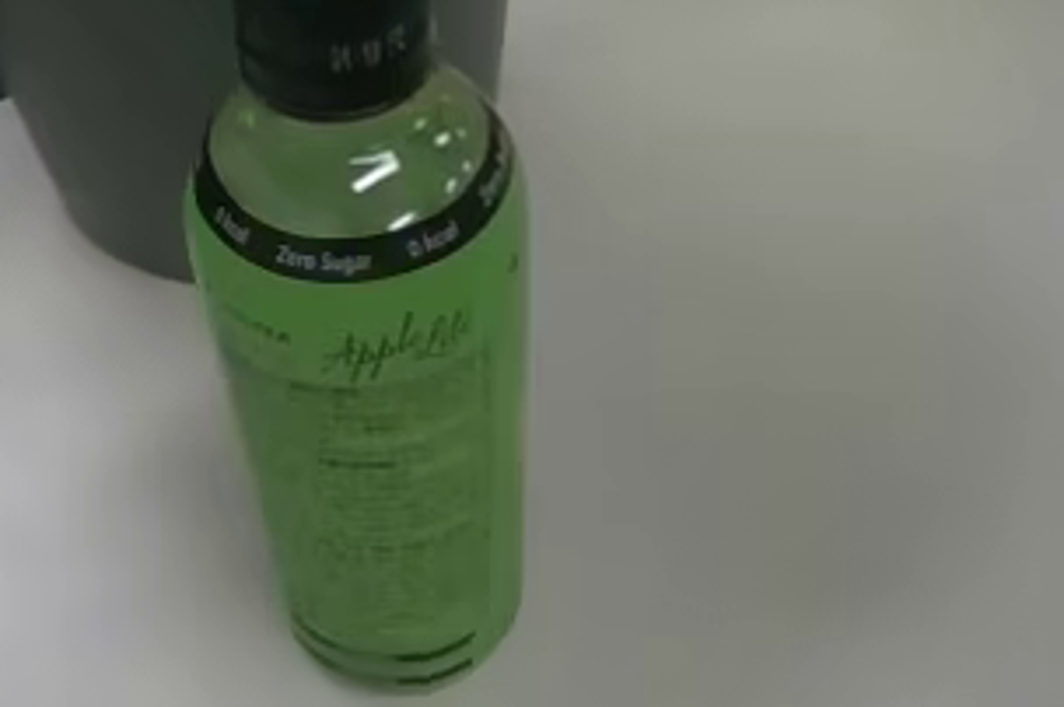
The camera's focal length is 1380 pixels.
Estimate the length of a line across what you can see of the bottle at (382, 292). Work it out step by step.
Actual size ≈ 5.7 cm
Edges: (204, 292), (523, 292)
Size in pixels = 523 − 204 = 319 px
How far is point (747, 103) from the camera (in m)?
0.472
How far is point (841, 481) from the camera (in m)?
0.380
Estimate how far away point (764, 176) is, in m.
0.451
